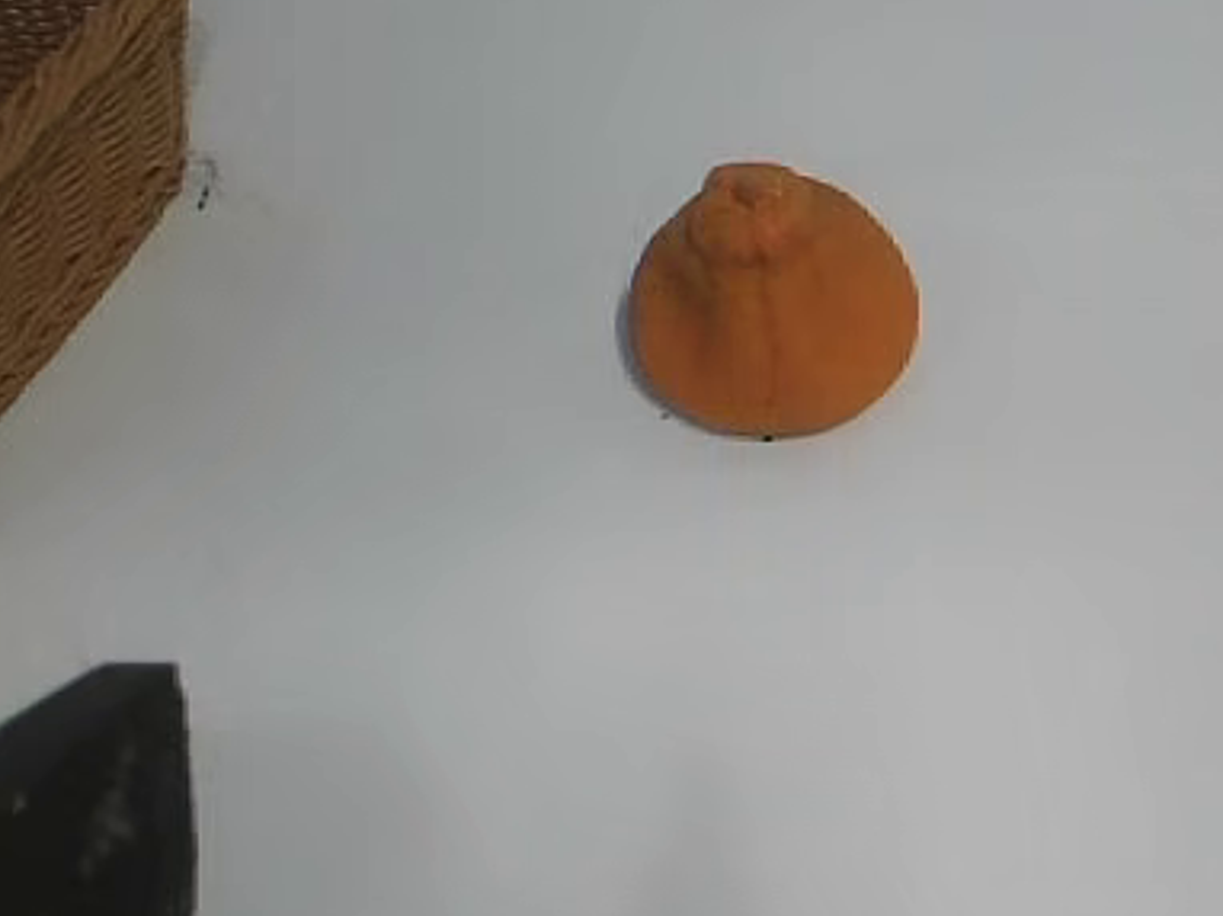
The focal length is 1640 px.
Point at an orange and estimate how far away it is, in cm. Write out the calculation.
Pixel: (773, 302)
Edge pixels: (645, 246), (900, 374)
Apparent span = √((900 − 645)² + (374 − 246)²) = 285 px
Physical span ≈ 9.2 cm
Depth = focal length × physical span ÷ apparent span = 1640 × 9.2 ÷ 285 = 52.9 cm
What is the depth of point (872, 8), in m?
0.68
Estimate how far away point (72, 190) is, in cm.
54.3
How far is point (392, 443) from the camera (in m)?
0.53
